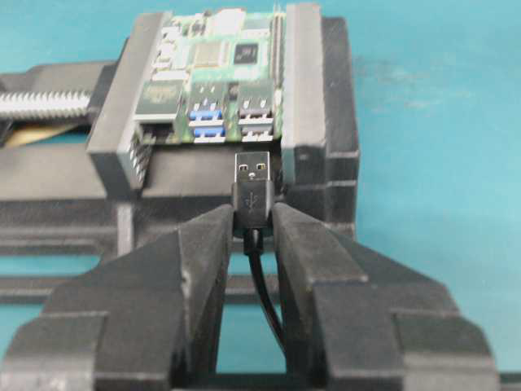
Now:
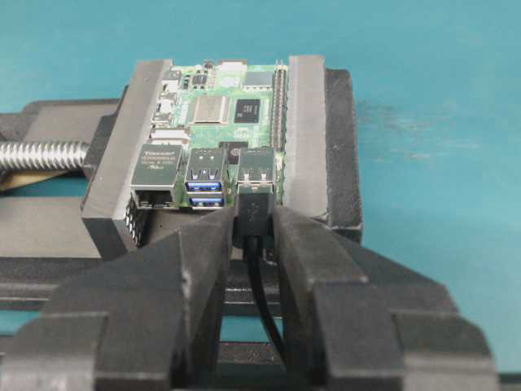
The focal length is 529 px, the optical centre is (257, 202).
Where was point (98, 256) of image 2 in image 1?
[105, 194]
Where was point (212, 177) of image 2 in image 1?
[212, 106]
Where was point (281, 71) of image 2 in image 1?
[278, 18]
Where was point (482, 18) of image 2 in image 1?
out of view
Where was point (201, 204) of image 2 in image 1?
[203, 135]
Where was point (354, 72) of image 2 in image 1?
[350, 30]
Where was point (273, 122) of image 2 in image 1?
[271, 62]
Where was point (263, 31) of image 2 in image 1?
out of view
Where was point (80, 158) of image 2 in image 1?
[83, 106]
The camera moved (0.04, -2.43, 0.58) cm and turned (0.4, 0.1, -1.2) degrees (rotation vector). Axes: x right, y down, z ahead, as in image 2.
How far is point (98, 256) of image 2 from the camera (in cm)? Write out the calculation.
Match in image 1: (105, 194)
Lens distortion: small
Without the rotation = (105, 194) rotated by (-0.4, -0.1, 1.2) degrees = (104, 194)
Parallax in y = 194 − 256 = -62 px
Pixels from centre = 194 − 202 = -8 px
Depth = (focal length × move down − pixels from centre × move ahead) / parallax = (529 × (-2.43) − (-8) × 0.58) / (-62) = (-1285.47 − (-4.64)) / (-62) = -1280.83 / (-62) = 20.7 cm
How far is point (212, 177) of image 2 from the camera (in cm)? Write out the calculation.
Match in image 1: (212, 106)
Lens distortion: small
Without the rotation = (212, 106) rotated by (-0.4, -0.1, 1.2) degrees = (213, 109)
Parallax in y = 109 − 177 = -68 px
Pixels from centre = 109 − 202 = -93 px
Depth = (focal length × move down − pixels from centre × move ahead) / parallax = (529 × (-2.43) − (-93) × 0.58) / (-68) = (-1285.47 − (-53.94)) / (-68) = -1231.53 / (-68) = 18.1 cm
